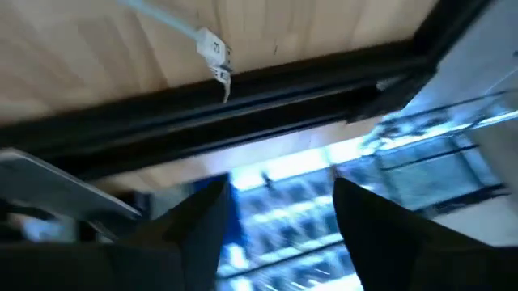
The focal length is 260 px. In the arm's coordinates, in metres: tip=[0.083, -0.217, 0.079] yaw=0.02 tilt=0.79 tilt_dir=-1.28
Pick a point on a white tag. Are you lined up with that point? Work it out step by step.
White tag: pixel (212, 47)
Going straight down, the gripper lands at: (230, 30)
Offset right in the image ≈ -0.013 m
Offset up in the image ≈ -0.001 m
Image right, in the arm's axes = (cos(yaw), sin(yaw)) = (cos(0.02), sin(0.02)) = (1.000, 0.020)
Image up, in the arm's axes = (-sin(yaw), cos(yaw)) = (-0.020, 1.000)
Move = offset right * image right + offset up * image up = -0.013 * (1.000, 0.020) + (-0.001) * (-0.020, 1.000) = (-0.013, -0.001) m
New position = tip + move = (0.083, -0.217) + (-0.013, -0.001) = (0.070, -0.218) m
Length of the move = sqrt((-0.013)^2 + (-0.001)^2) = 0.013 m
Lined up (within 0.02 m)? 0.013 < 0.02, so yes
